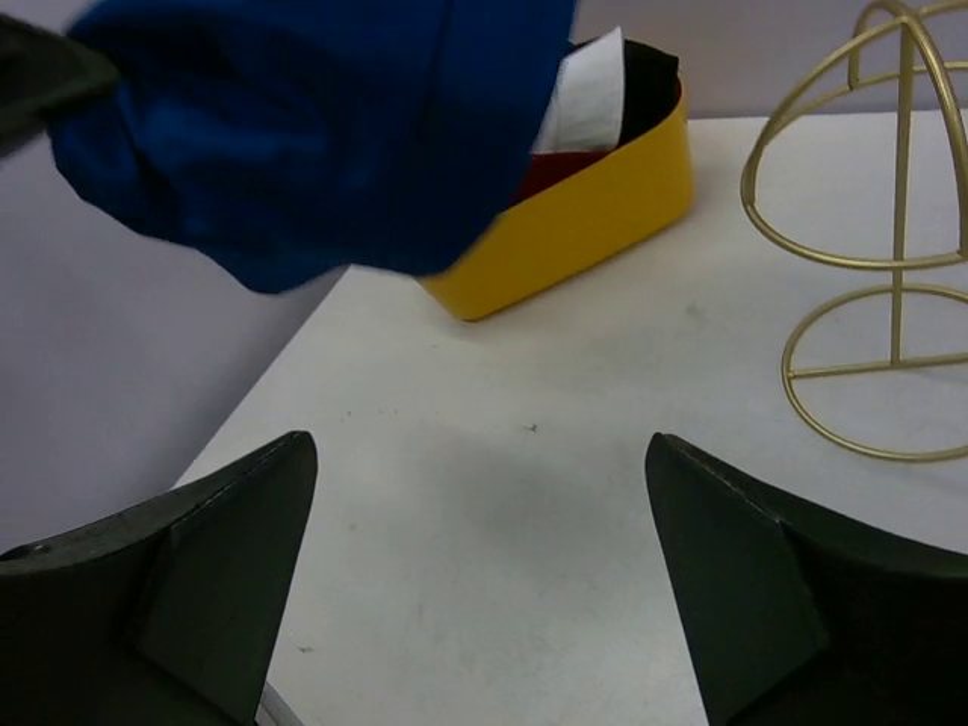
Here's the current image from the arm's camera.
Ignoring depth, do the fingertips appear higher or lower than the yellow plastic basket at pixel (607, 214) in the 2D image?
In the 2D image, the fingertips appear lower than the yellow plastic basket at pixel (607, 214).

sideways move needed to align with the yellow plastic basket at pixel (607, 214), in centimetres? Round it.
About 12 centimetres right, I think.

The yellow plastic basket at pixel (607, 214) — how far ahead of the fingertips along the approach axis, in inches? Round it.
Around 14 inches forward.

